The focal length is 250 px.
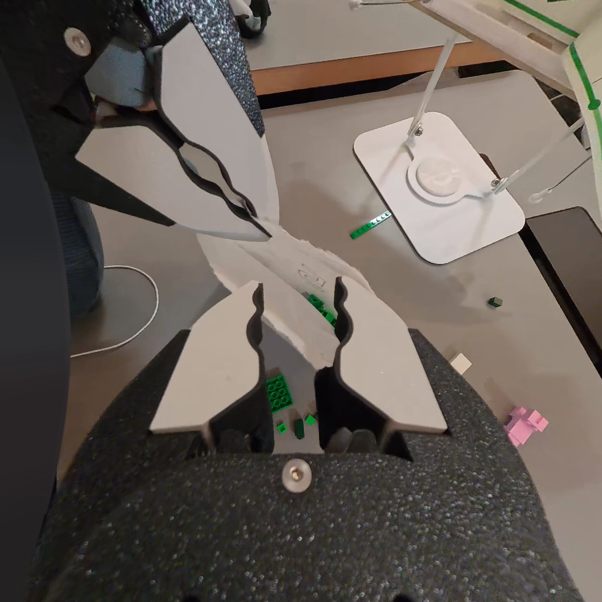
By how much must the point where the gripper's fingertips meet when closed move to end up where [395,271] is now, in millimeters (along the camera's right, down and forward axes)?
(120, -27, 174)

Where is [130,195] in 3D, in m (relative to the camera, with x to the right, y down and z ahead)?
(-0.072, -0.044, 0.106)

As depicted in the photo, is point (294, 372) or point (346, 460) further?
point (294, 372)

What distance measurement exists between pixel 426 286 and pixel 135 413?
322mm

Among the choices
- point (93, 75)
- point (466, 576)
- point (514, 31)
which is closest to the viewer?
point (466, 576)

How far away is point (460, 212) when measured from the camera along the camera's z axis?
1.123 feet

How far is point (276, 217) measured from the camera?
14.7cm

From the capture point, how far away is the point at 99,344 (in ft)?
0.904

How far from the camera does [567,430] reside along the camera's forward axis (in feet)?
0.893

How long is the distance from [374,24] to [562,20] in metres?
0.300

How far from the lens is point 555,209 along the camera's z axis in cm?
35.6

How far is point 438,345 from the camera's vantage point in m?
0.294

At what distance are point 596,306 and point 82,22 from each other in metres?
0.502

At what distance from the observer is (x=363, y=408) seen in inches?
2.63

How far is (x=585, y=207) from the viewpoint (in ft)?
1.176

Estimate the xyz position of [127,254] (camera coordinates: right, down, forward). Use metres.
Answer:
(-0.211, -0.057, 0.306)

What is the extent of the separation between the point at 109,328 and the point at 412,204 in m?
0.404

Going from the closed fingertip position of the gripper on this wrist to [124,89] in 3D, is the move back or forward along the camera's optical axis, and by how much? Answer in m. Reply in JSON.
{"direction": "back", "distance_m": 0.045}

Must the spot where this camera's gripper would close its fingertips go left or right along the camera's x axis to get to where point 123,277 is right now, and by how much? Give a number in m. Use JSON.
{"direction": "left", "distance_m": 0.208}

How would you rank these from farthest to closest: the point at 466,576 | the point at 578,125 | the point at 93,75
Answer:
the point at 578,125
the point at 93,75
the point at 466,576

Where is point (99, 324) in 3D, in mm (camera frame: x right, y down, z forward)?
(-225, 26, 282)

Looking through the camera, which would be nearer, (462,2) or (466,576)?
(466,576)

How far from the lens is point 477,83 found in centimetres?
42.1

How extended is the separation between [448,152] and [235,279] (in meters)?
0.389

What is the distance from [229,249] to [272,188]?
4.8cm

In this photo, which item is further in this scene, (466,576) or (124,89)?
(124,89)

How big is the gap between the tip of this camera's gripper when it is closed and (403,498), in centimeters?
11.0
